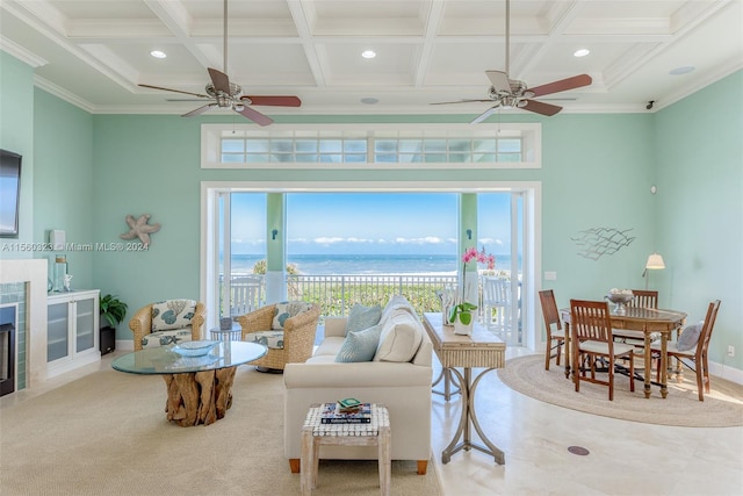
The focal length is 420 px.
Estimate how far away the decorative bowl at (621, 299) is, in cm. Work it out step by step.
Edges: (606, 297), (632, 298)
True span: about 29.0 cm
Apparent span = sqrt((632 - 606)^2 + (298 - 297)^2) = 26 px
Depth = focal length * true span / apparent span = 420 * 29.0 / 26 = 468.5 cm
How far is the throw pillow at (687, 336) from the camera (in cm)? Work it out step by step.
Edges: (700, 321), (684, 351)
True span: about 33.1 cm
Apparent span = sqrt((700 - 684)^2 + (351 - 321)^2) = 34 px
Depth = focal length * true span / apparent span = 420 * 33.1 / 34 = 408.9 cm
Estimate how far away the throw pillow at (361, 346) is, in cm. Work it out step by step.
Edges: (335, 361), (380, 326)
True span: about 39.6 cm
Apparent span = sqrt((380 - 335)^2 + (361 - 326)^2) = 57 px
Depth = focal length * true span / apparent span = 420 * 39.6 / 57 = 291.8 cm
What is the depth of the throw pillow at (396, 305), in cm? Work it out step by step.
Edges: (379, 321), (416, 314)
True span: about 35.7 cm
Apparent span = sqrt((416 - 379)^2 + (321 - 314)^2) = 38 px
Depth = focal length * true span / apparent span = 420 * 35.7 / 38 = 394.6 cm
